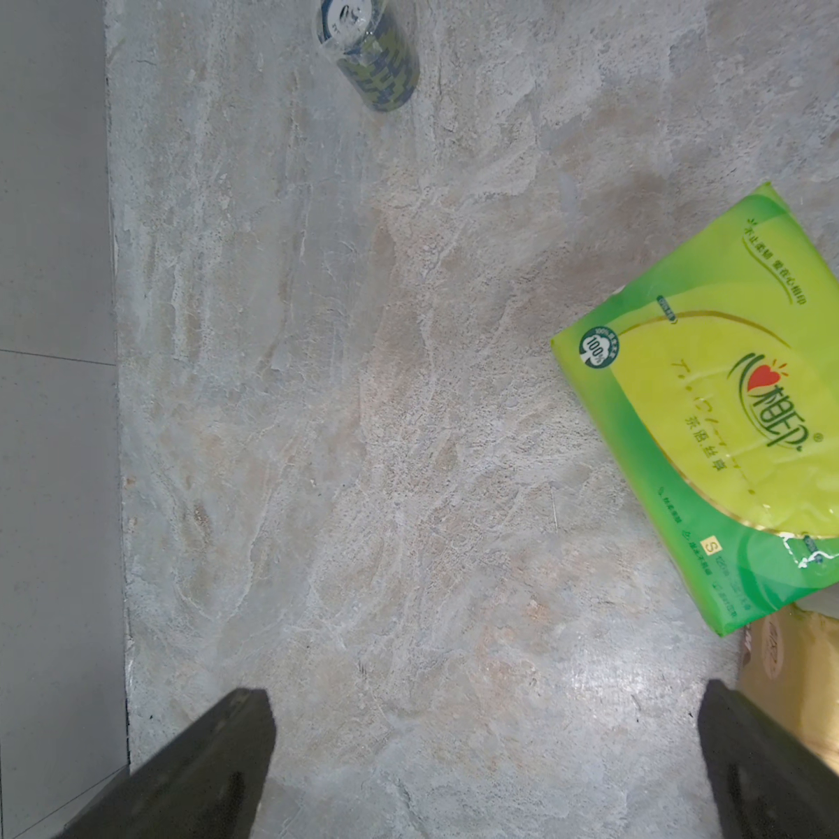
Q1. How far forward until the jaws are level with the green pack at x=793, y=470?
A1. 7.9 cm.

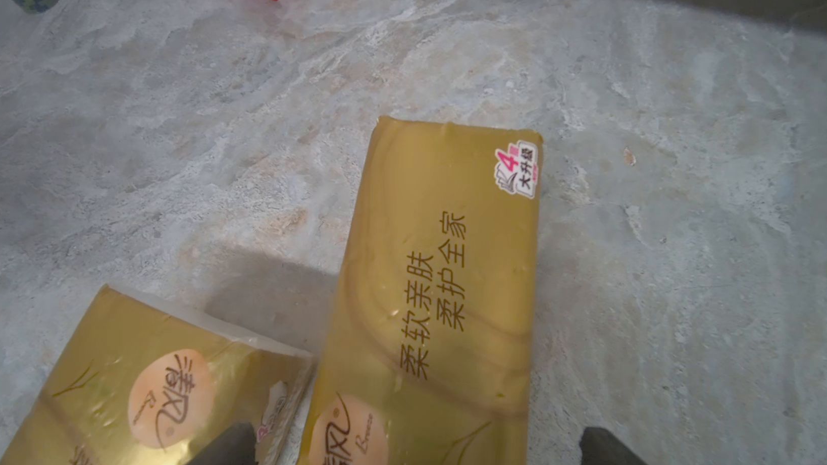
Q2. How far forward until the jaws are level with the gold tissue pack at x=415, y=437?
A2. 1.0 cm.

